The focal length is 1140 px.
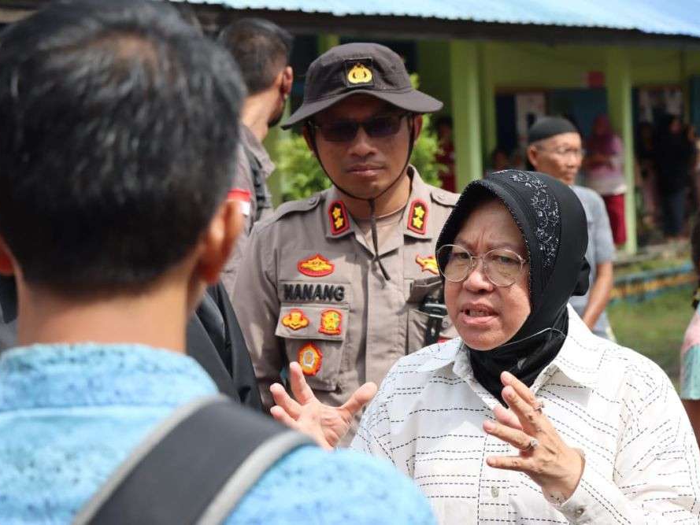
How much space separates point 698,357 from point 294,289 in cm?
146

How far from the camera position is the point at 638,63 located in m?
16.8

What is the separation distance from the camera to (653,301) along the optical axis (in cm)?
1366

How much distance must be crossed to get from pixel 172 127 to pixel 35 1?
256 inches

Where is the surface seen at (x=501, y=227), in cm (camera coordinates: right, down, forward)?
(37, -8, 276)

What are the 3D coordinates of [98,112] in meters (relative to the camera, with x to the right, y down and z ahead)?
(-0.26, -0.15, 1.17)

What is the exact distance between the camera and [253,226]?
405cm

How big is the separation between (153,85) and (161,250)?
175 millimetres

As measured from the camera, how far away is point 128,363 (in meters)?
1.17

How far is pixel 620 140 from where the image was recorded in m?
14.1

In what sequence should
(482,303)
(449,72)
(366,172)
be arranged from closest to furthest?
(482,303), (366,172), (449,72)

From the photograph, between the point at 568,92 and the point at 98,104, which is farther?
the point at 568,92

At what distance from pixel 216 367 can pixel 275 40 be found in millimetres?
2163

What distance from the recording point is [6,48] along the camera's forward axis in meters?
1.23

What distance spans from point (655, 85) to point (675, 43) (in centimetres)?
318

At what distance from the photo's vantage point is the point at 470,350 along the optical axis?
276 centimetres

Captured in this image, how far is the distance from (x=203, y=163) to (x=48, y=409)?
31cm

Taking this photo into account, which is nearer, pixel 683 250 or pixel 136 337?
pixel 136 337

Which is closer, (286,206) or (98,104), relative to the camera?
(98,104)

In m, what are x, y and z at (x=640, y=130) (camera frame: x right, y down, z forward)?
(4.25, -1.93, 16.65)

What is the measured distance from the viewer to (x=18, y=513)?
1.12 metres

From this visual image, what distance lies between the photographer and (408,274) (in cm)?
369

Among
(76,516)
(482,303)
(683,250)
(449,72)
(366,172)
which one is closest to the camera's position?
(76,516)
